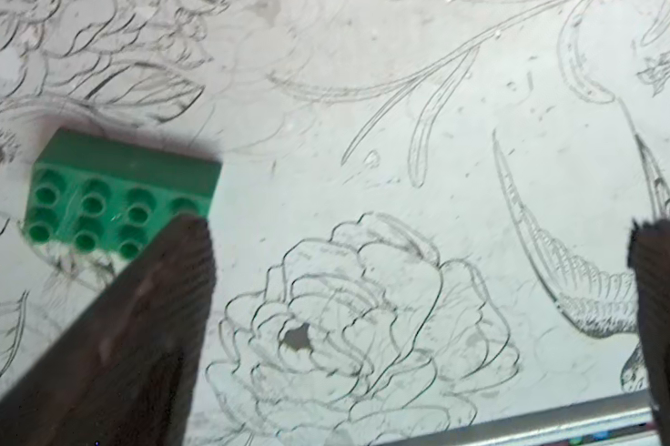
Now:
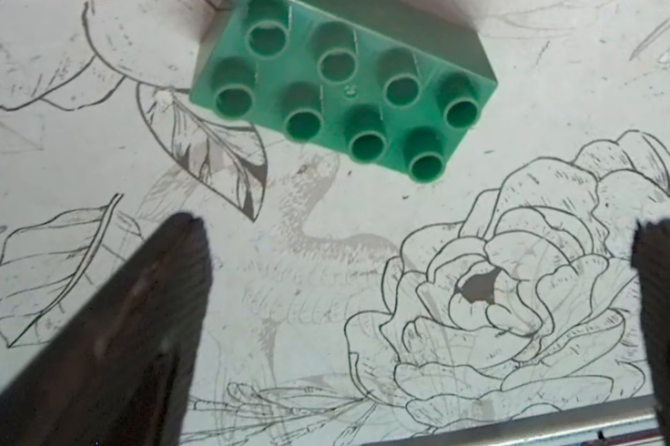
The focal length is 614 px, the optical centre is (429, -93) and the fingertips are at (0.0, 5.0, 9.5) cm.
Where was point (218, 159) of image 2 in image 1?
[80, 263]
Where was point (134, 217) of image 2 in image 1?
[39, 305]
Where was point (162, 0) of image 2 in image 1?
[17, 171]
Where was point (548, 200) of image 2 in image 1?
[324, 270]
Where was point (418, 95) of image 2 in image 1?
[150, 215]
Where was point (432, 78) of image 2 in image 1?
[165, 202]
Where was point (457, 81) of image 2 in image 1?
[182, 201]
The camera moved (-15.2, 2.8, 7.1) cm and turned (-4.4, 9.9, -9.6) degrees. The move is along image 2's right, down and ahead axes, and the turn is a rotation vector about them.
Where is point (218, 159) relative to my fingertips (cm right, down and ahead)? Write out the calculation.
In image 1: (80, 263)
Lens distortion: small
With the camera's turn undone = (80, 263) rotated by (4.4, -9.9, 9.6) degrees = (-118, 168)
Shift in x = -118 − 218 = -336 px
Pixels from centre = -118 − 429 = -547 px
Depth = (focal length × move right − pixels from centre × move ahead) / shift = (614 × (-15.2) − (-547) × 7.1) / (-336) = (-9332.8 − (-3883.7)) / (-336) = -5449.1 / (-336) = 16.2 cm
Right of the camera ≈ -5.6 cm
Down from the camera ≈ 6.2 cm
Offset = (right, down, depth) − fingertips = (-5.6, 6.2, 16.2) − (0.0, 5.0, 9.5) = (-5.6, 1.2, 6.7) cm
Would the fingertips close on that exact spot? no
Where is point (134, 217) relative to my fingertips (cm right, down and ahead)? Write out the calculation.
In image 1: (39, 305)
Lens distortion: small
With the camera's turn undone = (39, 305) rotated by (4.4, -9.9, 9.6) degrees = (-174, 208)
Shift in x = -174 − 134 = -308 px
Pixels from centre = -174 − 429 = -603 px
Depth = (focal length × move right − pixels from centre × move ahead) / shift = (614 × (-15.2) − (-603) × 7.1) / (-308) = (-9332.8 − (-4281.3)) / (-308) = -5051.5 / (-308) = 16.4 cm
Right of the camera ≈ -7.9 cm
Down from the camera ≈ 7.8 cm
Offset = (right, down, depth) − fingertips = (-7.9, 7.8, 16.4) − (0.0, 5.0, 9.5) = (-7.9, 2.8, 6.9) cm
Would the fingertips close on that exact spot? no
